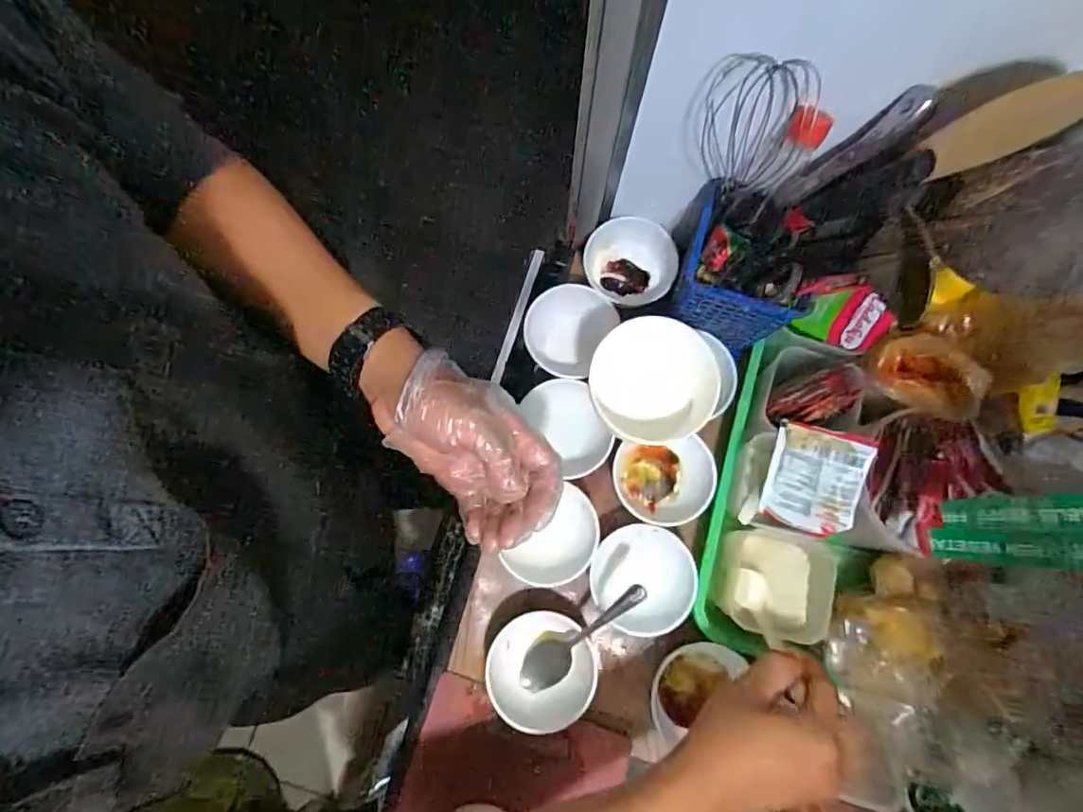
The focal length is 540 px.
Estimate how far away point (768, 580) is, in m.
0.450
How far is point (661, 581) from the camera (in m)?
0.477
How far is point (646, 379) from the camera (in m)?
0.472
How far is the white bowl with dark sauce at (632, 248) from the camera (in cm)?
56.4
